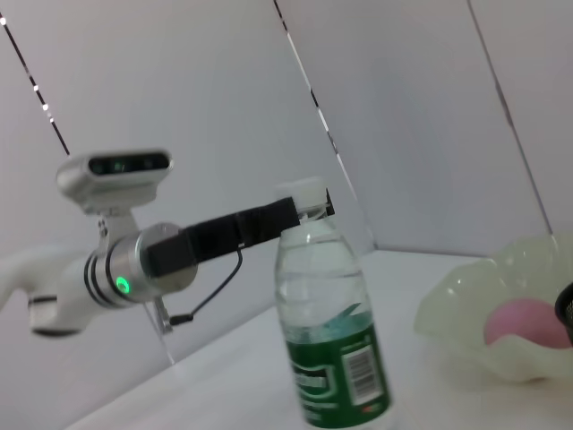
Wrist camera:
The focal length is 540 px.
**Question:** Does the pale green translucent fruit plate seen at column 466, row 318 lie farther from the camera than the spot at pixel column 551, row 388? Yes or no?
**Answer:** Yes.

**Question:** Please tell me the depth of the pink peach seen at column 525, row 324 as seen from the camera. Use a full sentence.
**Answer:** In camera coordinates, the pink peach seen at column 525, row 324 has a depth of 0.422 meters.

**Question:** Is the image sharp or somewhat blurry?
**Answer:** Somewhat blurry

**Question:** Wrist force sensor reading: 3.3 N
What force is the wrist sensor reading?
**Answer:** 3.3 N

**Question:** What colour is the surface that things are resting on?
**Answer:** White

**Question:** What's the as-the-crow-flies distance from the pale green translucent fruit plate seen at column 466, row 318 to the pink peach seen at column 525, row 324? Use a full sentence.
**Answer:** The pink peach seen at column 525, row 324 lies at a distance from the pale green translucent fruit plate seen at column 466, row 318 of about 0.100 meters.

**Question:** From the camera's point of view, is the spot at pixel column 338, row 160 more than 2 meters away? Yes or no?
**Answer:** No.

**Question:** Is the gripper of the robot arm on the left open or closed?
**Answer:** Closed around the bottle's neck

